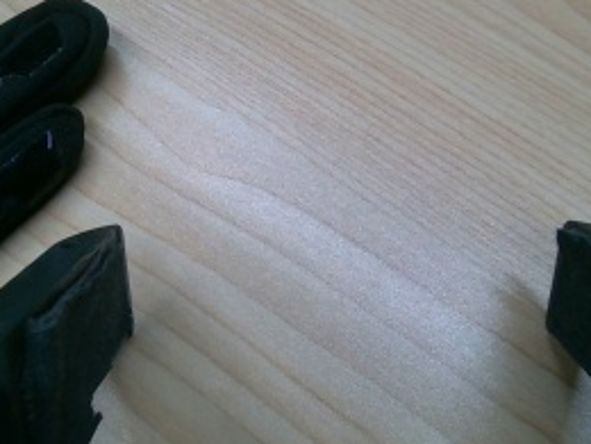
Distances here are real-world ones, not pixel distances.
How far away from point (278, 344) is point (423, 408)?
31 millimetres

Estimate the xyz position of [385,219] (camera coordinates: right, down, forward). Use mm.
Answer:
(21, -1, 113)

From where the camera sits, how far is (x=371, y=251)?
110mm

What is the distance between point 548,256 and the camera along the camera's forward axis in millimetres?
110

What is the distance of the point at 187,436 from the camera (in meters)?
0.093

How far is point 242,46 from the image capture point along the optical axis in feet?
0.452

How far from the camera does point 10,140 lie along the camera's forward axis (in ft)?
0.363

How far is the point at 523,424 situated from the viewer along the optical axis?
94 mm

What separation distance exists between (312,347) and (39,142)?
0.249 feet

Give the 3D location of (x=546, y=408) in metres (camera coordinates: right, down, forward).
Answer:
(0.048, 0.036, 0.095)

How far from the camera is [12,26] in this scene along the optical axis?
0.126 m

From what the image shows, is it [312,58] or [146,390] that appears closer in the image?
[146,390]

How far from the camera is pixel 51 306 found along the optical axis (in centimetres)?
6.5

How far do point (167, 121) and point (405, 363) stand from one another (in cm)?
8.1

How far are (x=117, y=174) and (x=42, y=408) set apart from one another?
68 millimetres

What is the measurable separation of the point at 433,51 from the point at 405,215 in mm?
53

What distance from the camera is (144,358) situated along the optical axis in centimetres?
9.9

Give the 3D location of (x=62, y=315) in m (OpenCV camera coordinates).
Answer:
(-0.030, 0.012, 0.064)

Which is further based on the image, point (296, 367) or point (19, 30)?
point (19, 30)

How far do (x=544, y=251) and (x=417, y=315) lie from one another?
0.110 feet

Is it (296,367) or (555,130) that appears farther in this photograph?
(555,130)
